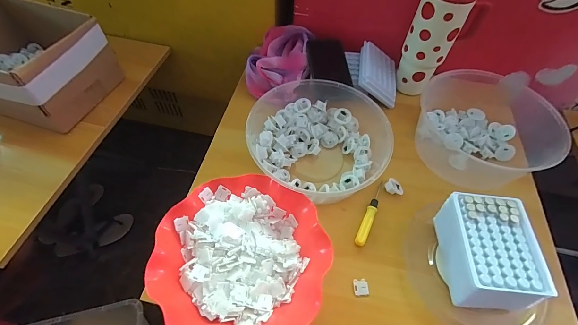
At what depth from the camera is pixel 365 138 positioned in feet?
1.784

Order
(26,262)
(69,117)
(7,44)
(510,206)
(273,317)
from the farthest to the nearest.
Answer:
(26,262) → (7,44) → (69,117) → (510,206) → (273,317)

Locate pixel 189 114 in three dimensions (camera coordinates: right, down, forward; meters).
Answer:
(-0.390, -0.188, 1.160)

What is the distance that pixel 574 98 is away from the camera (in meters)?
0.686

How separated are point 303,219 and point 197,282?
16.4 centimetres

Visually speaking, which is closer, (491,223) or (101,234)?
(491,223)

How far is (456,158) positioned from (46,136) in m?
0.836

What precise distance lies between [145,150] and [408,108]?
957 millimetres

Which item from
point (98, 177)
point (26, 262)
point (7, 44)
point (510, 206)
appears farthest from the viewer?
point (98, 177)

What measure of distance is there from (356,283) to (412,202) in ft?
0.544

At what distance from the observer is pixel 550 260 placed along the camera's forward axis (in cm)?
45.9

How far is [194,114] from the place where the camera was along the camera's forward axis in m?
1.157

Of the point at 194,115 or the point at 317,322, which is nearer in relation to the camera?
the point at 317,322

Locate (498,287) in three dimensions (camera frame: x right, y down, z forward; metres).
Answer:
(0.254, 0.152, 0.358)

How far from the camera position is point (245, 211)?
0.418 m

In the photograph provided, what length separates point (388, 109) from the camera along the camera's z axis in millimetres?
626

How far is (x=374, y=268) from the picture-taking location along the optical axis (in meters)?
0.447

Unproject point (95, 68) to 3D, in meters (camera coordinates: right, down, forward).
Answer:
(-0.424, -0.207, 0.649)

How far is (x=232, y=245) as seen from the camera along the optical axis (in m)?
0.399

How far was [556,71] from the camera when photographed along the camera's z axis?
2.092ft

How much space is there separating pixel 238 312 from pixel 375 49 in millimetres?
579

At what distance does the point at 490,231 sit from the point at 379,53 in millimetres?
433

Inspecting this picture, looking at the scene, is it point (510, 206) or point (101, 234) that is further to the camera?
point (101, 234)
